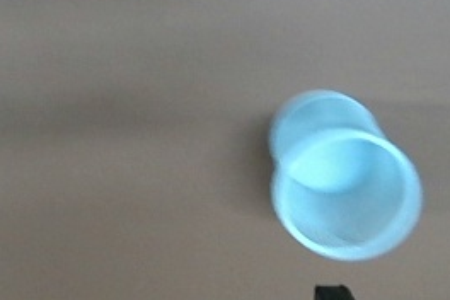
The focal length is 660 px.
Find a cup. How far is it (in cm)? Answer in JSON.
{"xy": [346, 196], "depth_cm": 50.2}
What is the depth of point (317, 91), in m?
0.51
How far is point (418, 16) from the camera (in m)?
0.49
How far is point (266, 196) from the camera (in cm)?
53.3
